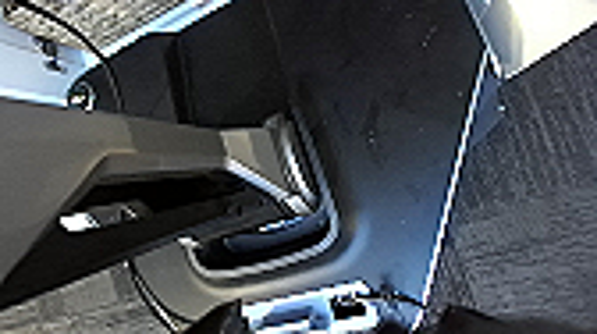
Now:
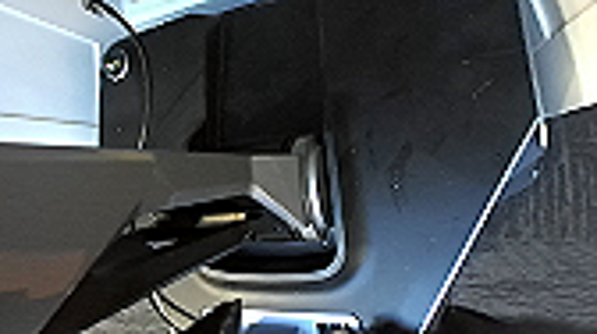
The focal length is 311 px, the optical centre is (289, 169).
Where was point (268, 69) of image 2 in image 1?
[229, 69]
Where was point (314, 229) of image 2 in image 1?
[303, 201]
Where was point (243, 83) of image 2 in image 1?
[208, 87]
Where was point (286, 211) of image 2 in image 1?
[268, 183]
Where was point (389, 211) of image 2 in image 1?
[371, 170]
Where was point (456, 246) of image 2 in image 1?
[442, 187]
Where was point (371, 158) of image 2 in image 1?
[343, 124]
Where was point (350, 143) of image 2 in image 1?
[320, 116]
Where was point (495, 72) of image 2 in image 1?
[438, 18]
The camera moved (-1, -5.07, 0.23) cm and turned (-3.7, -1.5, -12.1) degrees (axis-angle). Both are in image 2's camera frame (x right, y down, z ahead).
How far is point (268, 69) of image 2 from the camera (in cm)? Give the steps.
In image 1: (229, 69)
Lens distortion: small
With the camera's turn undone = (229, 69) rotated by (3.7, 1.5, 12.1) degrees = (261, 37)
Shift in y = 37 − 69 = -32 px
Pixels from centre = 37 − 169 = -132 px
Depth = (focal length × move down − pixels from centre × move ahead) / shift = (311 × (-5.07) − (-132) × 0.23) / (-32) = (-1576.77 − (-30.36)) / (-32) = -1546.41 / (-32) = 48.3 cm
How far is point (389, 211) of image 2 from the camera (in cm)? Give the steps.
In image 1: (371, 170)
Lens distortion: small
With the camera's turn undone = (371, 170) rotated by (3.7, 1.5, 12.1) degrees = (380, 168)
Shift in y = 168 − 211 = -43 px
Pixels from centre = 168 − 169 = -1 px
Depth = (focal length × move down − pixels from centre × move ahead) / shift = (311 × (-5.07) − (-1) × 0.23) / (-43) = (-1576.77 − (-0.23)) / (-43) = -1576.54 / (-43) = 36.7 cm
